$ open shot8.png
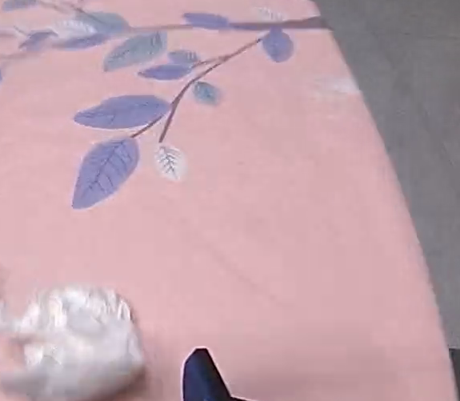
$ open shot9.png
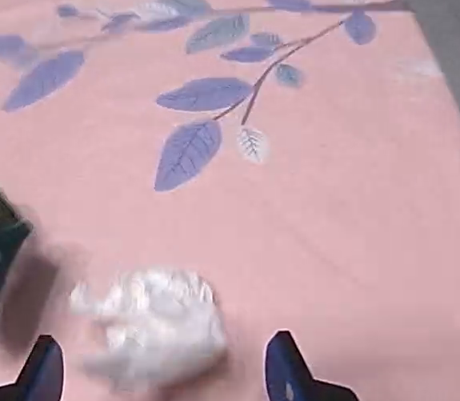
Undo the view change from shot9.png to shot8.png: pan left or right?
Left.
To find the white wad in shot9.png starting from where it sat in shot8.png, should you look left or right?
Right.
